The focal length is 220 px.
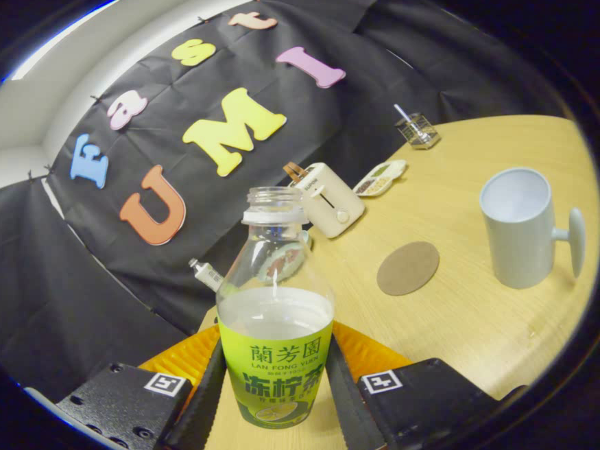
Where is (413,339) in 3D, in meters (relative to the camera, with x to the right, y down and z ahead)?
(0.123, 0.133, 0.175)

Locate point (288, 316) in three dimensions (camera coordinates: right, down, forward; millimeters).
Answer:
(-4, 47, 91)

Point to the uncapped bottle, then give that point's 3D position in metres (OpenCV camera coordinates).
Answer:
(276, 312), at (-0.010, 0.045, 0.091)

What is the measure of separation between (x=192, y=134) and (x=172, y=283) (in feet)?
2.36

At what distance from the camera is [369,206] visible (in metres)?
0.54

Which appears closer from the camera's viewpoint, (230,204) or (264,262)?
(264,262)

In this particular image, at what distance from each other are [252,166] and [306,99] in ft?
1.22

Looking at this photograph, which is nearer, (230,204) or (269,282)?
(269,282)

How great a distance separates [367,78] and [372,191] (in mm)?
642

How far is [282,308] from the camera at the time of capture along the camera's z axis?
9.3 cm

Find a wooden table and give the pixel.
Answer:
(470, 312)

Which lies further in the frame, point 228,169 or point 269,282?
point 228,169

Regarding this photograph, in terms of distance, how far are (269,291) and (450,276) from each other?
228 mm

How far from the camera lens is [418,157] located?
0.58 metres

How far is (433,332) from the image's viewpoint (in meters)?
0.17

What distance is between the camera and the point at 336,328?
11.9cm

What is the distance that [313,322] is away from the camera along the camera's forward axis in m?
0.09

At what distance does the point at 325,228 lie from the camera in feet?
1.66

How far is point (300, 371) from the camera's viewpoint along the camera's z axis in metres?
0.09
